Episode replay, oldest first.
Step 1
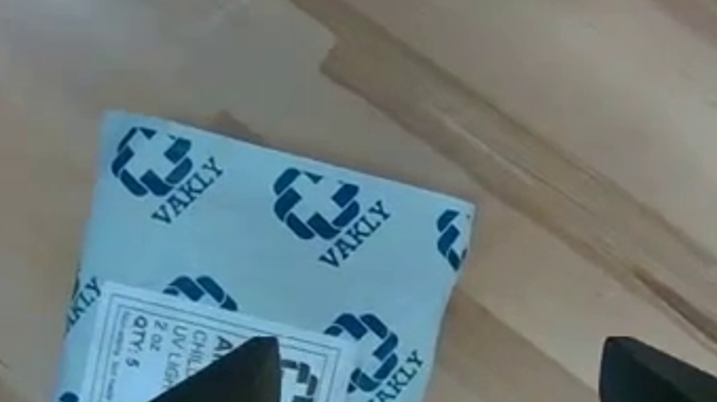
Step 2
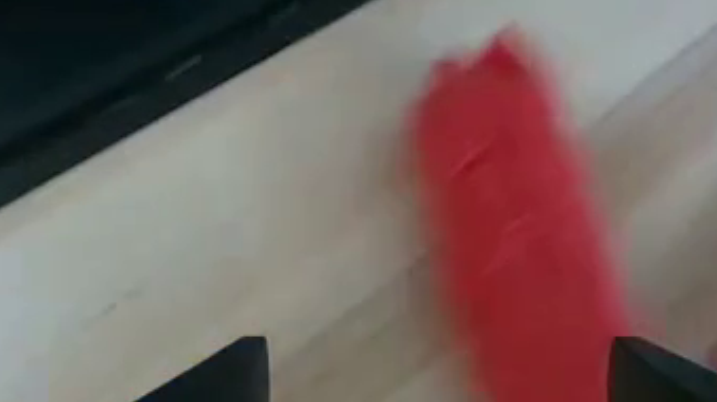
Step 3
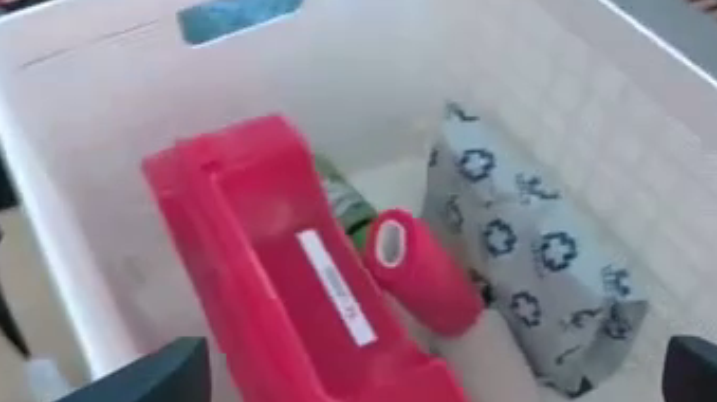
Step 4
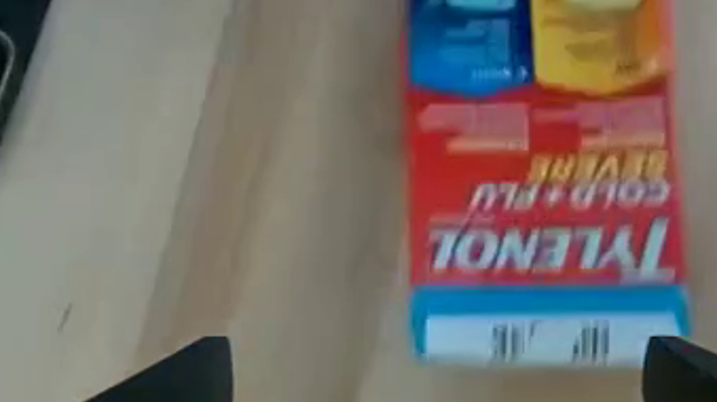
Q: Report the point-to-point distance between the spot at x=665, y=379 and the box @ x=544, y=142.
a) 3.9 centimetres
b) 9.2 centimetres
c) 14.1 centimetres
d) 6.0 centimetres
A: b
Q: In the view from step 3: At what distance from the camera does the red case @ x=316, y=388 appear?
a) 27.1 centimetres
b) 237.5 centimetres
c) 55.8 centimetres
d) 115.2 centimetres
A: a
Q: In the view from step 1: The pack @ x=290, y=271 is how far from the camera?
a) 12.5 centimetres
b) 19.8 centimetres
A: b
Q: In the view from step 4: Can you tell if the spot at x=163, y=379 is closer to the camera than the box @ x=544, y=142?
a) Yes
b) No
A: a
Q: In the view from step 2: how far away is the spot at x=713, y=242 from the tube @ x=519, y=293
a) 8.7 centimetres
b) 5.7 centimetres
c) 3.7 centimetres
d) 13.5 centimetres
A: a
